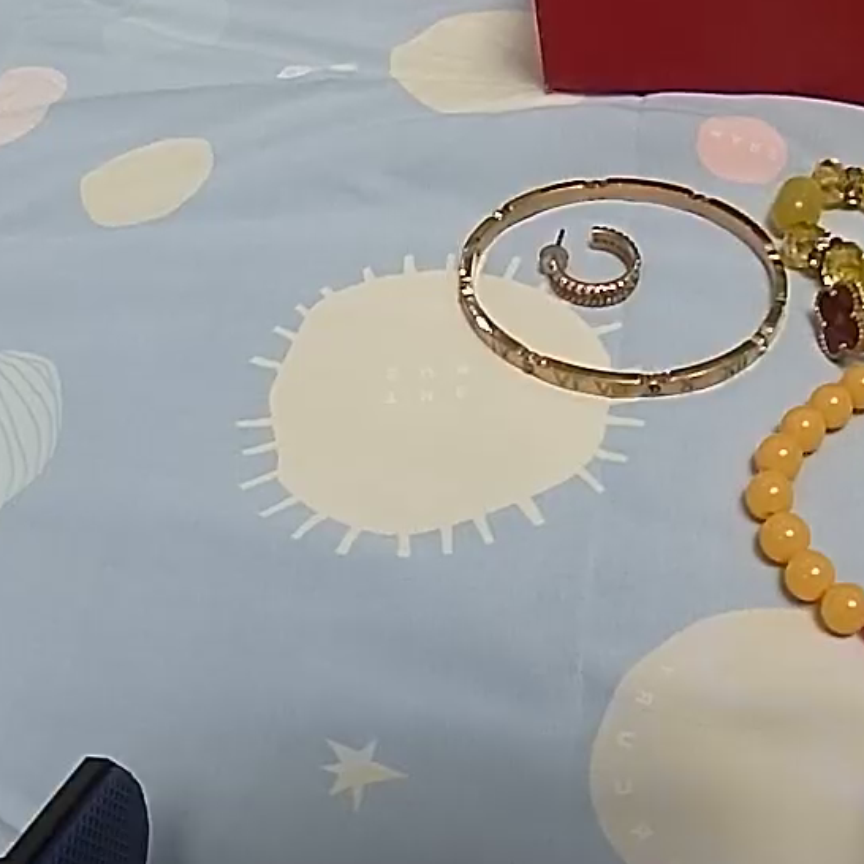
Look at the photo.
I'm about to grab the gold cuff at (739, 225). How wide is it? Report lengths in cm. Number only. 6.2
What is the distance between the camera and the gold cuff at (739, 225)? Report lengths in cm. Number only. 18.5
